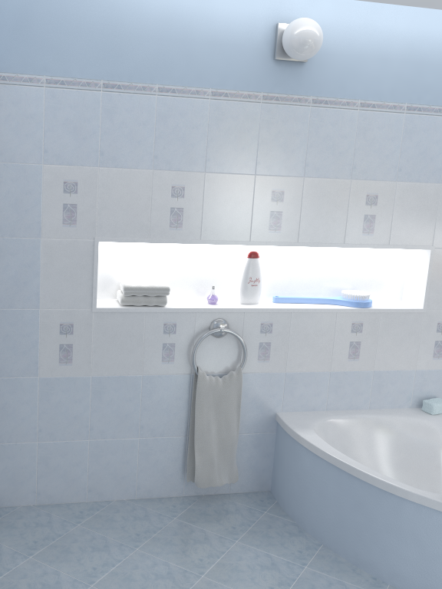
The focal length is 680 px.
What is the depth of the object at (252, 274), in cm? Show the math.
Edge pixels: (251, 251), (251, 304)
Physical span ~ 27.4 cm
Span in pixels = 304 - 251 = 53 px
Distance from the camera = focal length * physical span / span in pixels = 680 * 27.4 / 53 = 351.5 cm
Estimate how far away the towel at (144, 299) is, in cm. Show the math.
Edge pixels: (116, 296), (166, 303)
Physical span ~ 25.2 cm
Span in pixels = sqrt((166 - 116)**2 + (303 - 296)**2) = 50 px
Distance from the camera = focal length * physical span / span in pixels = 680 * 25.2 / 50 = 342.7 cm
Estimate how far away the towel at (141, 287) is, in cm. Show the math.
Edge pixels: (119, 287), (169, 287)
Physical span ~ 25.1 cm
Span in pixels = 169 - 119 = 50 px
Distance from the camera = focal length * physical span / span in pixels = 680 * 25.1 / 50 = 341.4 cm
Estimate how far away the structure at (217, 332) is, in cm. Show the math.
Edge pixels: (221, 318), (195, 376)
Physical span ~ 31.7 cm
Span in pixels = sqrt((221 - 195)**2 + (376 - 318)**2) = 64 px
Distance from the camera = focal length * physical span / span in pixels = 680 * 31.7 / 64 = 336.8 cm
